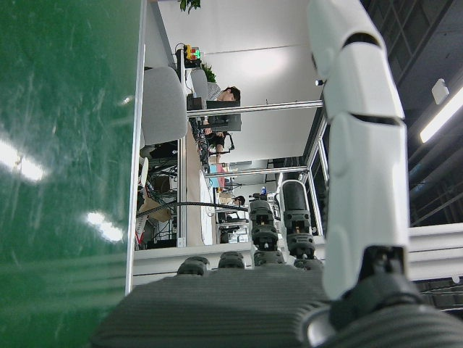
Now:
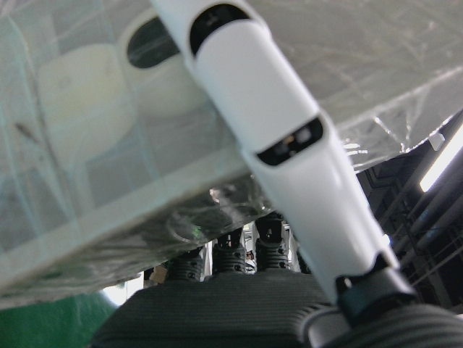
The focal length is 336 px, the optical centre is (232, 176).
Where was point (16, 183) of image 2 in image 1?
out of view
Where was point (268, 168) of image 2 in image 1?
moved
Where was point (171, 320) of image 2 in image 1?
on the gripper
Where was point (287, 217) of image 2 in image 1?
moved
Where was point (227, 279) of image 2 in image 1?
on the gripper
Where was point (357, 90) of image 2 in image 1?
out of view
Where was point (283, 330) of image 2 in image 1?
on the gripper
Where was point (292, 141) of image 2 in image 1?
moved
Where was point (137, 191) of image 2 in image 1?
out of view
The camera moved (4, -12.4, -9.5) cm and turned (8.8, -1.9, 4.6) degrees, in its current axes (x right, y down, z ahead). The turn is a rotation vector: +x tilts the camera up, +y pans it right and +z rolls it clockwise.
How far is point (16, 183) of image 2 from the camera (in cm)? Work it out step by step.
Same point in image 1: out of view, so can't triangulate
Depth ≈ 10.8 cm
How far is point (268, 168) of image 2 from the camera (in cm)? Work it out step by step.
Same point in image 1: it moved, so can't triangulate
Depth ≈ 7.5 cm
